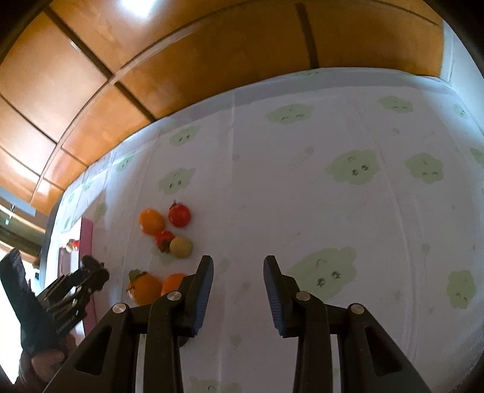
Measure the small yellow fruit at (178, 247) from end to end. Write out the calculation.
Physical size: about 2.6 cm
Endpoints: (169, 247), (192, 247)
Apparent size = 192 - 169 = 23 px
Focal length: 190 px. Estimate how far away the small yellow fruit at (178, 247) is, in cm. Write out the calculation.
Distance from the camera = focal length * physical size / apparent size = 190 * 2.6 / 23 = 21.5 cm
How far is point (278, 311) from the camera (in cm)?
7.5
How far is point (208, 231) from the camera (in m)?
0.209
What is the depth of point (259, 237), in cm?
18.5
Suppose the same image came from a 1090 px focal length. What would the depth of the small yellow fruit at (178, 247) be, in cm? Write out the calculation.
Distance from the camera = focal length * physical size / apparent size = 1090 * 2.6 / 23 = 123.2 cm
